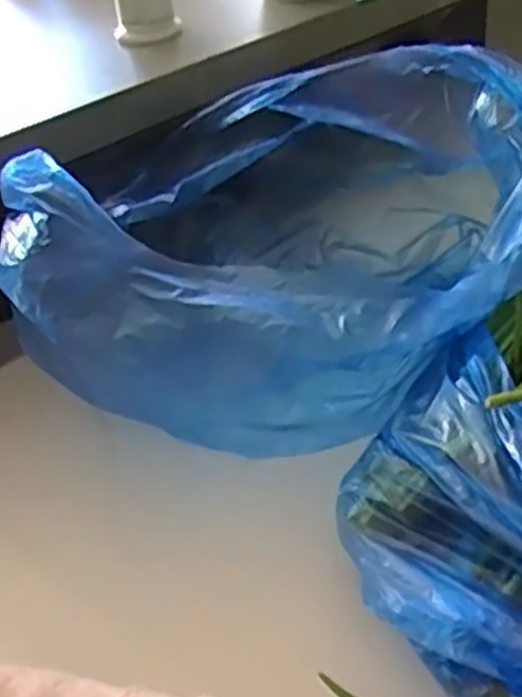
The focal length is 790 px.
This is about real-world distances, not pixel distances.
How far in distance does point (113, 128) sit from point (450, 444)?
313 millimetres

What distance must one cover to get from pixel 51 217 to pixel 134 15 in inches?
9.53

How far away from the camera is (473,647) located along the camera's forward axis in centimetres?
29.5

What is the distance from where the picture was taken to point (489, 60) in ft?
1.466

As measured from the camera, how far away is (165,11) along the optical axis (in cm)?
58.3

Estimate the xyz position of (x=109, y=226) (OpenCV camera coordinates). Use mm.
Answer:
(-79, -63, 416)

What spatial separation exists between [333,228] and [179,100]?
139 mm

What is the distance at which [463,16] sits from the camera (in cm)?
68.2

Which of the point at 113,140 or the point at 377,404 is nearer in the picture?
the point at 377,404

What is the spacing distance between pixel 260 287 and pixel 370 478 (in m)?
0.117

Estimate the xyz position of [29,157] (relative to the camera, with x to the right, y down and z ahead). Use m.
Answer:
(-0.123, -0.101, 0.428)

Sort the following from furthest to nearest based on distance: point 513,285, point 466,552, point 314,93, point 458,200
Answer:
point 458,200 → point 314,93 → point 513,285 → point 466,552

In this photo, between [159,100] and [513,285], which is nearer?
[513,285]

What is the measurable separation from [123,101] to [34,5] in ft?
1.116

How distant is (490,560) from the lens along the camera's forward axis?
0.328 metres

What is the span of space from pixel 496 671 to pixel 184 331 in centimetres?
20.8

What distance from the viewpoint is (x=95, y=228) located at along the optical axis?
41.6 centimetres

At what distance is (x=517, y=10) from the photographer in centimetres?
74.6

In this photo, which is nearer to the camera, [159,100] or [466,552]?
[466,552]

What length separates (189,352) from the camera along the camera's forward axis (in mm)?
399

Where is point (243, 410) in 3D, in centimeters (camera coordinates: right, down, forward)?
(-0.9, 3.3, 41.8)

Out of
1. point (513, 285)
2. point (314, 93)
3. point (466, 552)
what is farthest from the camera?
point (314, 93)

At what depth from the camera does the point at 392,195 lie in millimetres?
562
